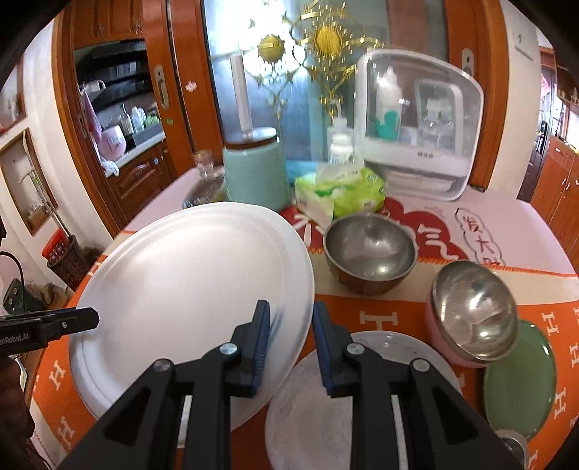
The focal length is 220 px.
Along the camera's viewing axis, the grey speckled round plate at (307, 405) is 16 centimeters out.
When the big round white plate at (188, 289) and the surface at (454, 245) are compared by distance to the camera, the closer is the big round white plate at (188, 289).
The surface at (285, 426) is at a depth of 14 centimeters.
From the big round white plate at (188, 289) to the grey speckled round plate at (307, 405) it is 14 centimeters.
For the surface at (186, 118) versus the surface at (464, 153), the deeper object is the surface at (186, 118).
The surface at (170, 230) sits 20 centimeters from the camera.
